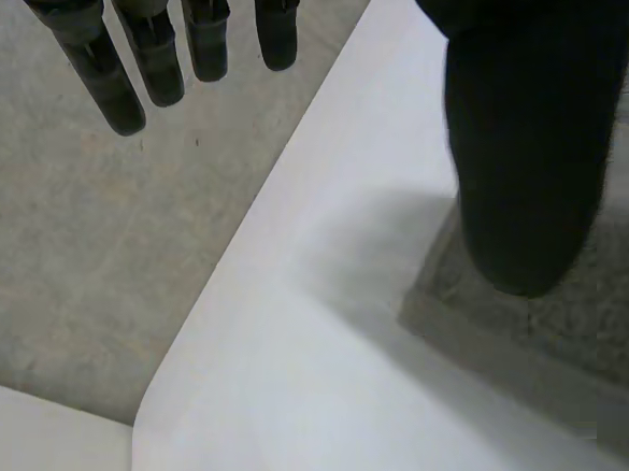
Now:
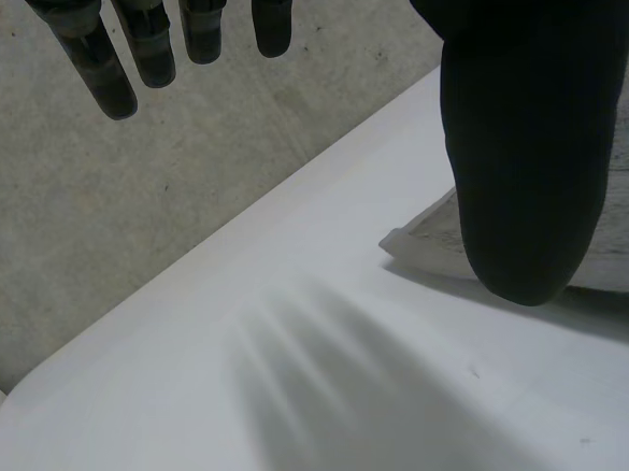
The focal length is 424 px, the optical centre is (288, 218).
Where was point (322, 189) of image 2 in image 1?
[392, 51]
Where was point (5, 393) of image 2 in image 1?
[130, 424]
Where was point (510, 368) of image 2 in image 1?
out of view
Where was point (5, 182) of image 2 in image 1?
[20, 205]
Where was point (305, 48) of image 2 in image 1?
out of view
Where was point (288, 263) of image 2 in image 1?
[416, 144]
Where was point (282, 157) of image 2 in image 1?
[311, 51]
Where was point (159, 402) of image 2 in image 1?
[341, 391]
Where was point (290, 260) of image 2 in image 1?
[416, 139]
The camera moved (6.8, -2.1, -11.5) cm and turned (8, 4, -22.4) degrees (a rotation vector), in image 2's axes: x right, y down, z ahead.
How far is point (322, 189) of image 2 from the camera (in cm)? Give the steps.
Same point in image 1: (392, 51)
Lens distortion: small
Corrected for the turn = (392, 51) rotated by (-8, -4, 22.4) degrees = (400, 160)
Shift in x = 400 - 322 = 78 px
Pixels from centre = 400 - 288 = 112 px
Depth = (focal length * move right - pixels from centre * move ahead) / shift = (424 * 6.8 - 112 * (-11.5)) / 78 = (2883.2 - (-1288)) / 78 = 4171.2 / 78 = 53.5 cm
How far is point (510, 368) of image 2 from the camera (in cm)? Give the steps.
Same point in image 1: out of view, so can't triangulate
Depth by eye ≈ 17.4 cm
